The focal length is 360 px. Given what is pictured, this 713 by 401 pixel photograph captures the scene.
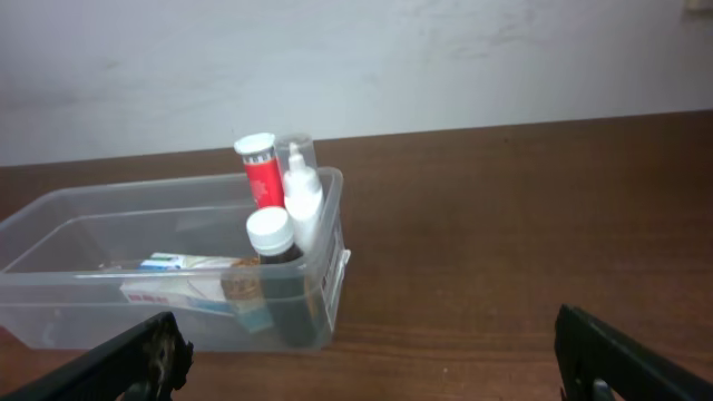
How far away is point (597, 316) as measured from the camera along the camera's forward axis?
27.5 centimetres

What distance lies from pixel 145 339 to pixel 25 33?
831 millimetres

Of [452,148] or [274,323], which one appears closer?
[274,323]

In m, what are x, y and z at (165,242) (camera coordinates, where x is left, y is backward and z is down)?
(0.211, -0.405, 0.049)

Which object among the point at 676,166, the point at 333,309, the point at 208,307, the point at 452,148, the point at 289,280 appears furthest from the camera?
the point at 452,148

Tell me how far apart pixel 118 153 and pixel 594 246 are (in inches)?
32.60

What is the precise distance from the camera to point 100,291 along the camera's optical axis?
27.9 cm

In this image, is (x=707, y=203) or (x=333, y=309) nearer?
(x=333, y=309)

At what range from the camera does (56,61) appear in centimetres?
64.8

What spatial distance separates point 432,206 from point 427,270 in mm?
104

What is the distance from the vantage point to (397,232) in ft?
1.301

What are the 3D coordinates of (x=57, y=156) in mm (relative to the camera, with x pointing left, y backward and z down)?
(634, -766, -92)

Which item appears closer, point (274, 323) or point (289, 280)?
point (289, 280)

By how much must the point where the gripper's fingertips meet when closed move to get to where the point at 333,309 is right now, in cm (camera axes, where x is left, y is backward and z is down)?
(1.6, -20.8, 5.7)

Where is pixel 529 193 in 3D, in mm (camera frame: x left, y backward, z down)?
(-205, -418, -7)

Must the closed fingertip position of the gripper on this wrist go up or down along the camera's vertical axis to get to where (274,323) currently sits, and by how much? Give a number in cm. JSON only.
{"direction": "down", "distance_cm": 6.2}

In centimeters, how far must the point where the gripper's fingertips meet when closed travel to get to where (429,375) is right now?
19.4

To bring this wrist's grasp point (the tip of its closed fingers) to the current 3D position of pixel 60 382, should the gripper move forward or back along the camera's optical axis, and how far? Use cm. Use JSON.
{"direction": "back", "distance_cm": 3.5}

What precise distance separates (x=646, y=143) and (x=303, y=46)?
507 mm

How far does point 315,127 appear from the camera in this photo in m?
0.646

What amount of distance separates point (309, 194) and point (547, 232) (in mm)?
243

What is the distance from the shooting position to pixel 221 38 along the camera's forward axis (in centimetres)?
58.3

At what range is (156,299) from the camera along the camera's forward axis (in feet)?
0.904

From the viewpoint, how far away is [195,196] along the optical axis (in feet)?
1.195

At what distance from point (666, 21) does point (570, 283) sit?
0.432 m

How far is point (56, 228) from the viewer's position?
1.243 ft

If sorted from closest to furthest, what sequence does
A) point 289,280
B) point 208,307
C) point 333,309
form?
point 289,280, point 208,307, point 333,309
